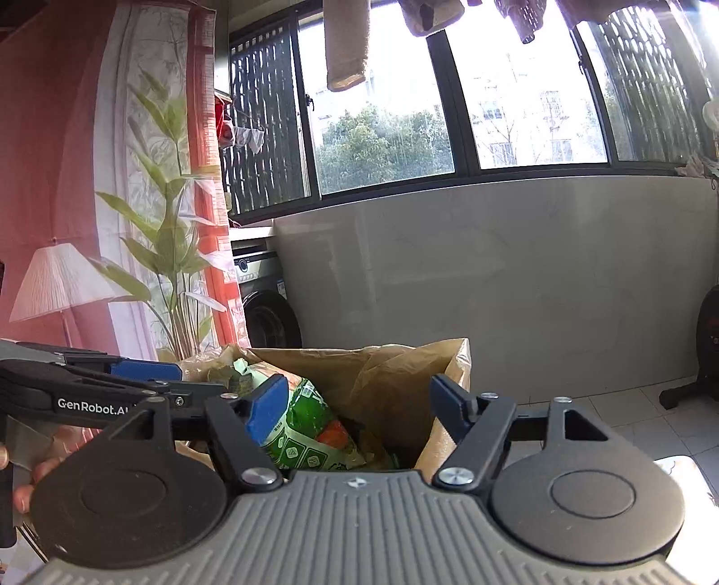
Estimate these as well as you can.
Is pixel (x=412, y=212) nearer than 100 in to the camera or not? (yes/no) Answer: yes
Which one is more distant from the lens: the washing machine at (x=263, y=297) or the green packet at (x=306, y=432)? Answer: the washing machine
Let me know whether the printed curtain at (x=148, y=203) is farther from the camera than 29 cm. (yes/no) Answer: yes
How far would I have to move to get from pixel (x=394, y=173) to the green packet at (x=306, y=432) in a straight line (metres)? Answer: 1.39 m
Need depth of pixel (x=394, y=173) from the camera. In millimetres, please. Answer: 1474 mm
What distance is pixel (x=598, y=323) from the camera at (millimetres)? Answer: 1172 mm
